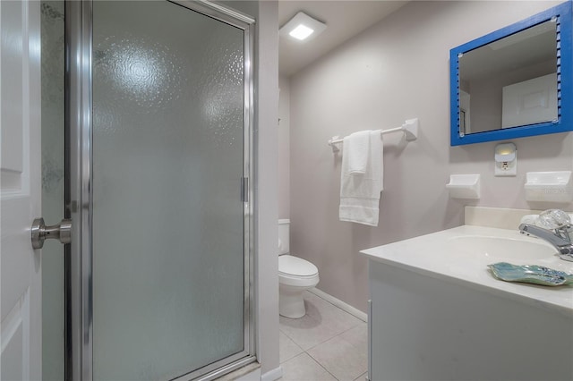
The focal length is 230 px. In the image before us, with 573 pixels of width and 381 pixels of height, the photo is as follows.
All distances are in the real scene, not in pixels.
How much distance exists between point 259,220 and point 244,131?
1.57 ft

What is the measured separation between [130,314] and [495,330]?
4.12 ft

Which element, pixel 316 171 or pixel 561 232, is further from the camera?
pixel 316 171

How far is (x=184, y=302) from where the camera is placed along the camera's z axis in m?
1.12

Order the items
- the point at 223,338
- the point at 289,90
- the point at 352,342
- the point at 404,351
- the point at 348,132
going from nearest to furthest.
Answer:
the point at 404,351, the point at 223,338, the point at 352,342, the point at 348,132, the point at 289,90

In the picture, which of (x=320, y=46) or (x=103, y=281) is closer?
(x=103, y=281)

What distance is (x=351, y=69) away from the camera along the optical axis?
1.97 metres

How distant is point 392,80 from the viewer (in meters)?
1.69

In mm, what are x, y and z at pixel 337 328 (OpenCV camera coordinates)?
(390, 1048, 1771)

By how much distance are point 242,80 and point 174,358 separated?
1.41 m

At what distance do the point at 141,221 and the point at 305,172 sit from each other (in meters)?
1.71

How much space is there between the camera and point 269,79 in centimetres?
127

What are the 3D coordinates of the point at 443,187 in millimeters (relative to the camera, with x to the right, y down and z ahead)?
(958, -19, 1426)

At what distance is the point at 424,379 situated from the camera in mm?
666

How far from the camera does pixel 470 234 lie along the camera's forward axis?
3.49 feet

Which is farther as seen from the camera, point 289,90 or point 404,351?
point 289,90

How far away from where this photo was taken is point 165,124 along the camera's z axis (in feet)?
3.50

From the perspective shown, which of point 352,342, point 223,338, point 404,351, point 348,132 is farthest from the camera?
point 348,132

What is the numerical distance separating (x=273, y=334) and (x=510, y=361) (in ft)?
3.45

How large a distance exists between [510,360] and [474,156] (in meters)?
1.10

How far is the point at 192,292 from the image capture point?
3.75 feet

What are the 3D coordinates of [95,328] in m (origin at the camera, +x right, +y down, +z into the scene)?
(-0.76, 0.55, 0.93)

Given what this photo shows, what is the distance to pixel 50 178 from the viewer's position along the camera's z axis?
2.93ft
